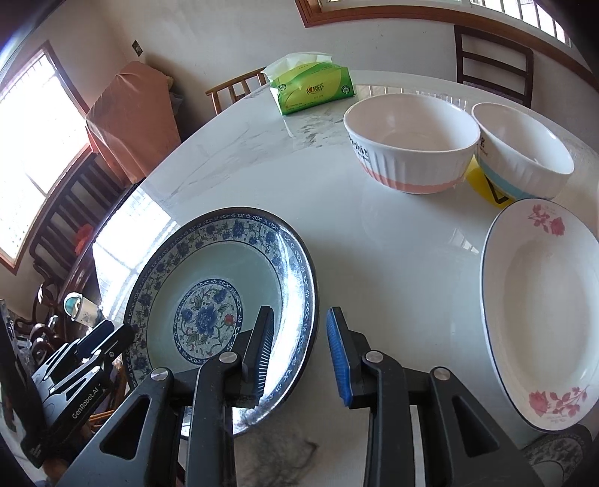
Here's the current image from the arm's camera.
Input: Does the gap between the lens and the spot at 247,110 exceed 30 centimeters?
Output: Yep.
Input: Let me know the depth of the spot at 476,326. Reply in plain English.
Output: Roughly 11.1 centimeters from the viewpoint.
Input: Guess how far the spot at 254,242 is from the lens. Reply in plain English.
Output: It's roughly 18.5 centimeters from the lens.
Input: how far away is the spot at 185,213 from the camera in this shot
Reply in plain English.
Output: Roughly 26.5 centimeters.
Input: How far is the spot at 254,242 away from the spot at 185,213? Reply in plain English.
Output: Looks like 14.0 centimeters.
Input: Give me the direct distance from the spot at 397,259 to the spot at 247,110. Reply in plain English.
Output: That's roughly 48.6 centimeters.
